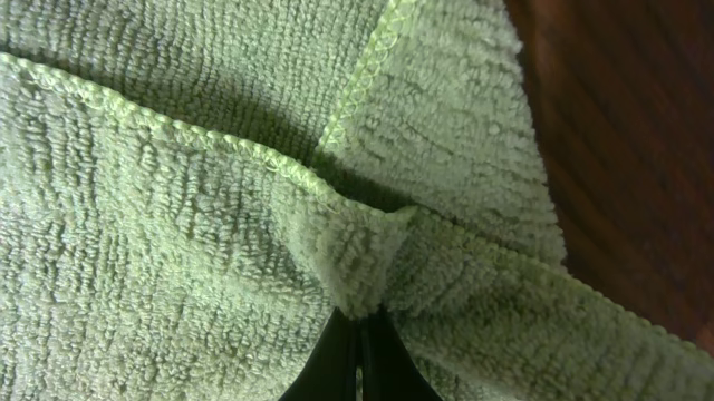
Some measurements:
pixel (68, 378) z distance from camera = 93 mm.
d(pixel (173, 340), pixel (271, 212)) = 44 mm.
pixel (552, 90) ↔ pixel (232, 108) distance = 68 mm.
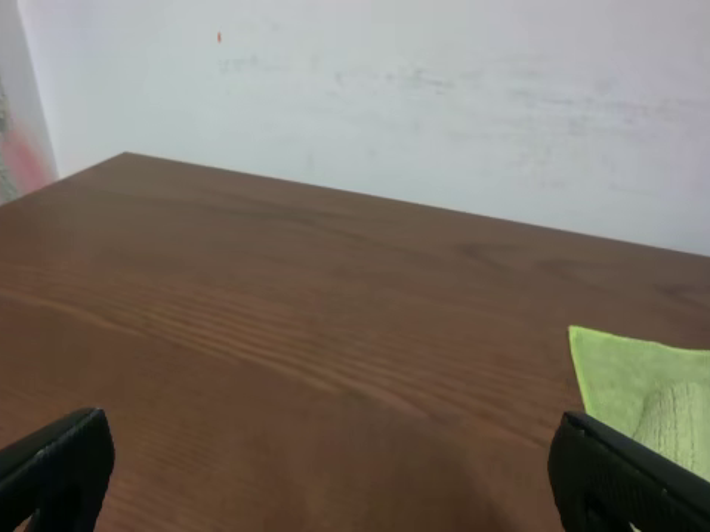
pixel (428, 62) z distance from camera = 582 mm.
d(pixel (516, 176), pixel (68, 105)) = 702 mm.
pixel (252, 138) ↔ pixel (559, 509) distance = 668 mm.
